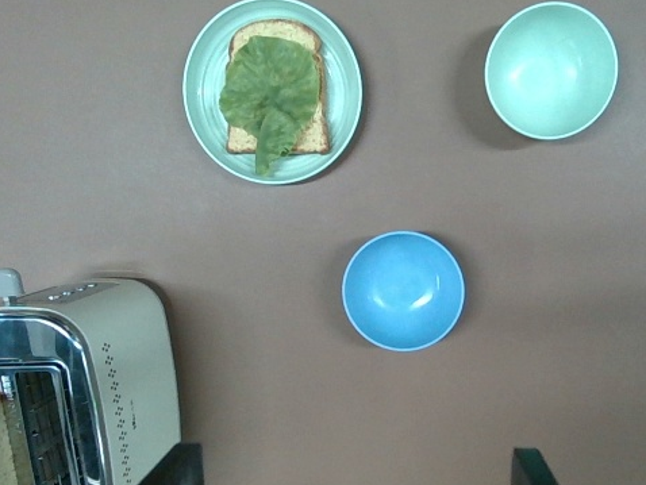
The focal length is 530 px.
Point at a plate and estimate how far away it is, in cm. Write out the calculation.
Pixel: (207, 57)
Opposite edges: (183, 90), (361, 90)
Span in pixels = 361 - 183 = 178 px
True span: about 19.9 cm
Distance from the camera = focal length * true span / span in pixels = 530 * 19.9 / 178 = 59.3 cm
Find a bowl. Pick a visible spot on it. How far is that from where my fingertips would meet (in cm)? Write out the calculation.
Where the fingertips would meet: at (357, 476), depth: about 16.4 cm
Bowl: at (553, 56), depth: about 56.8 cm
Ahead = object depth - fingertip depth = 56.8 - 16.4 = 40.4 cm
Right of the fingertips: about 18.7 cm
Down from the fingertips: about -30.5 cm
Total distance = sqrt(ahead^2 + right^2 + down^2) = sqrt(40.4^2 + 18.7^2 + (-30.5)^2) = 54.0 cm
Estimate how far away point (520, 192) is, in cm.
60.7
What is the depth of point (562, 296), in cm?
62.6
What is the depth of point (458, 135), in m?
0.598
